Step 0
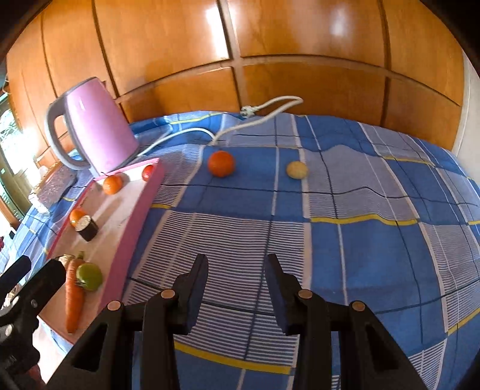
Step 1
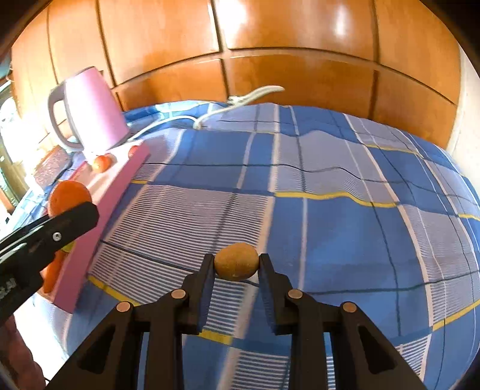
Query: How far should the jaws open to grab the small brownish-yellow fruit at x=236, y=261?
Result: Around 1.1in, I'd say.
